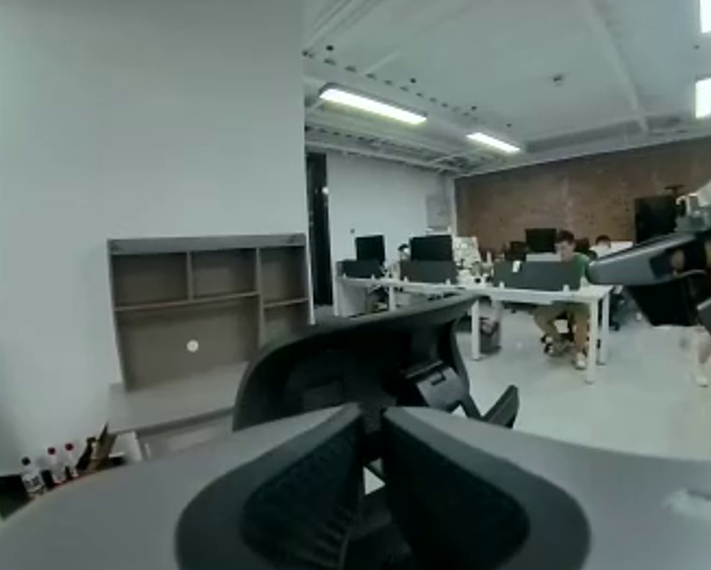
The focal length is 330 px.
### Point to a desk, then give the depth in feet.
(194,320), 4.8 ft

